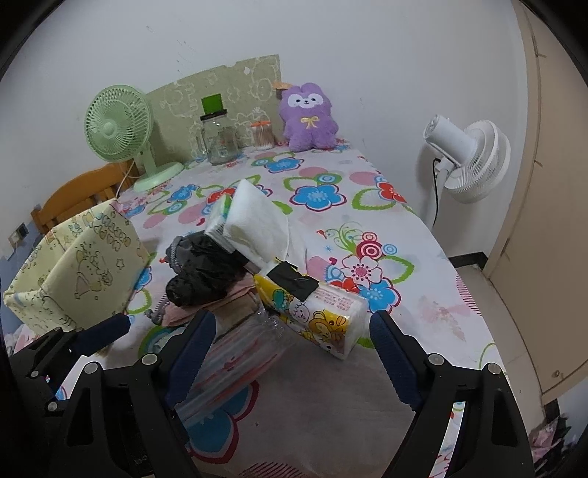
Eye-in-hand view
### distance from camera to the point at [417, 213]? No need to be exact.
approximately 0.82 m

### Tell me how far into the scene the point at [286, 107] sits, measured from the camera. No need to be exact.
approximately 0.50 m

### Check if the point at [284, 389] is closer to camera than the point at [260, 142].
yep

